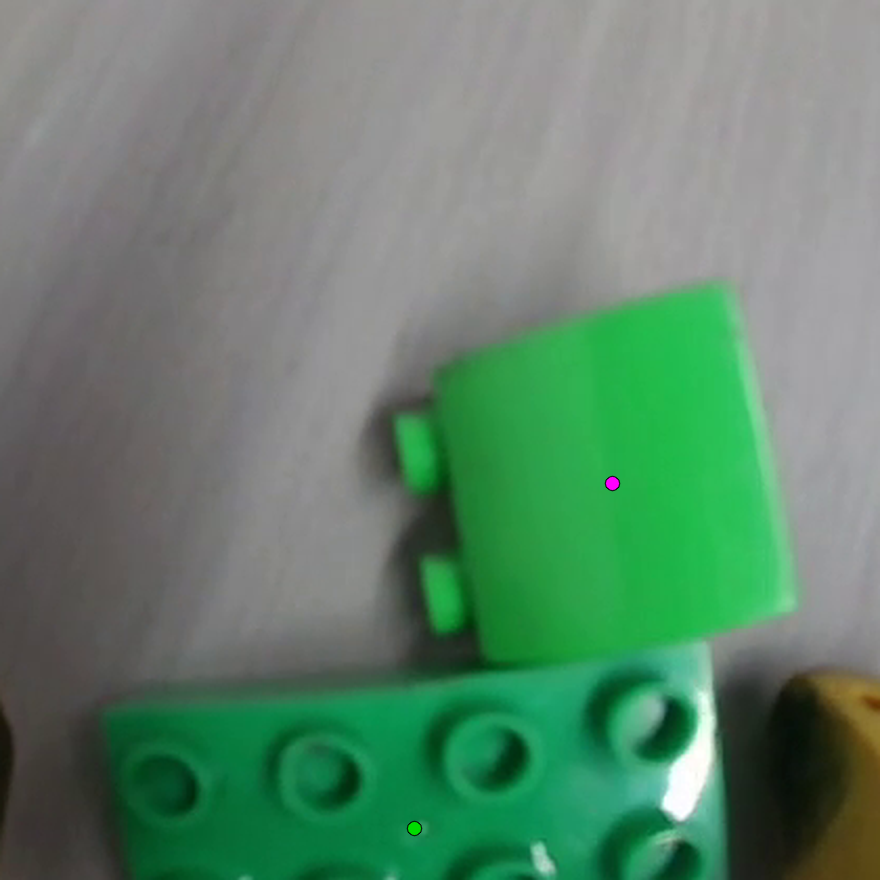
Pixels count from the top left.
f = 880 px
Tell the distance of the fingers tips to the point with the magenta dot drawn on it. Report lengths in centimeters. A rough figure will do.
4 cm
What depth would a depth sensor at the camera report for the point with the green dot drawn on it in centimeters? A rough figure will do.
7 cm
